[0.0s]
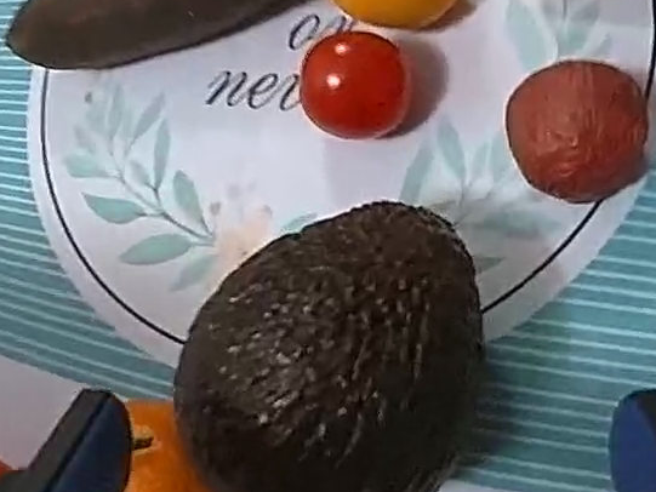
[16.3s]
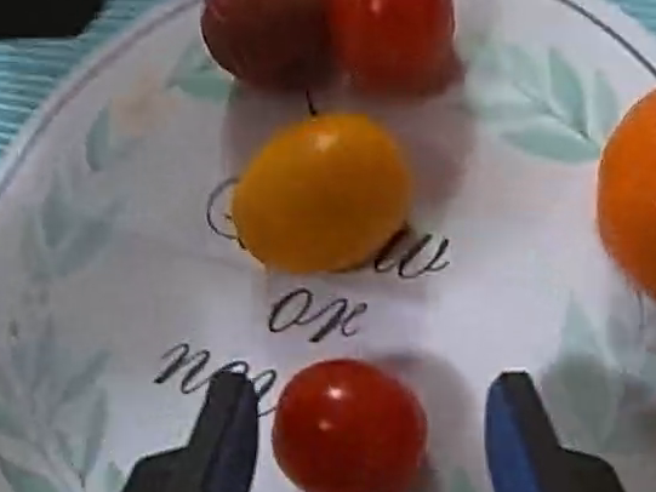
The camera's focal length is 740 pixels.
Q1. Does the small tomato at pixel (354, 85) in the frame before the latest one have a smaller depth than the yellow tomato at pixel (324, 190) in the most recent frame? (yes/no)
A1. No

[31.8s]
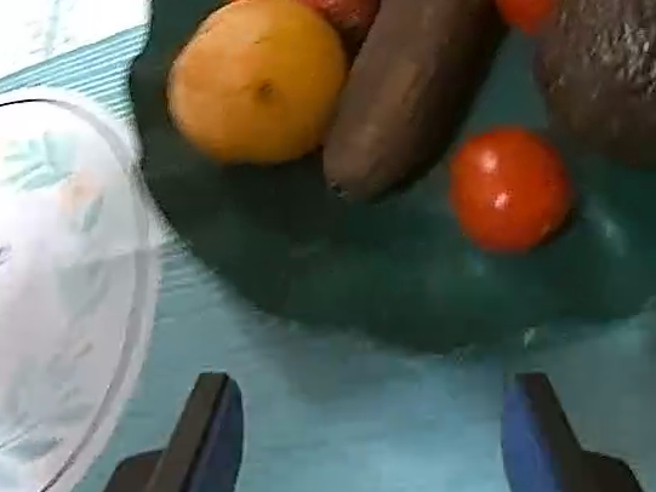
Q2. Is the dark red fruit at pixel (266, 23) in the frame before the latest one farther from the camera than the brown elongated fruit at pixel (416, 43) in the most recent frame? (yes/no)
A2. No

